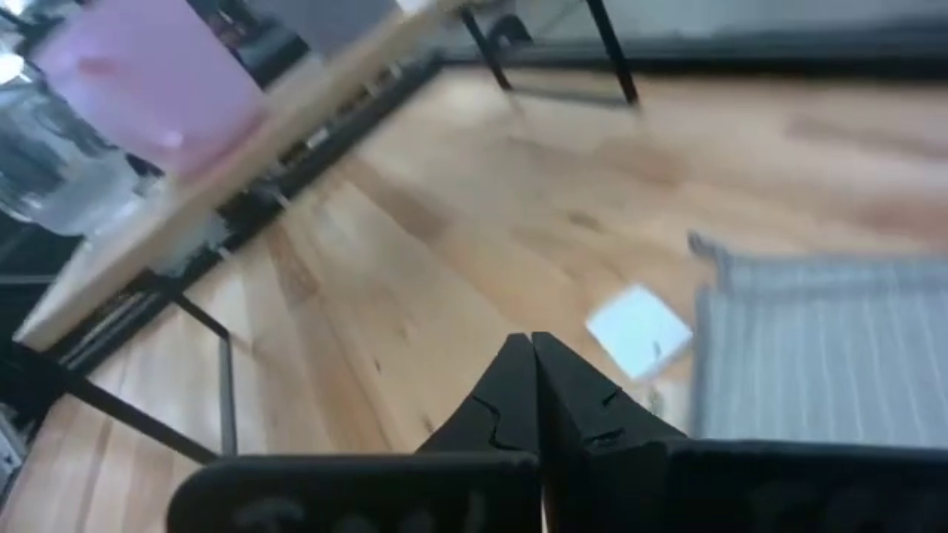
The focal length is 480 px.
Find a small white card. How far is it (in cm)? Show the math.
Pixel: (637, 327)
Endpoints: (612, 356), (664, 304)
Span in pixels = √((664 - 612)² + (356 - 304)²) = 74 px
Physical span ≈ 3.6 cm
Distance = focal length · physical span / span in pixels = 480 · 3.6 / 74 = 23.4 cm
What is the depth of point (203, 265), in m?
0.668
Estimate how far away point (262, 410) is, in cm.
36.0
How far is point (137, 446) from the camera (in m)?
0.429
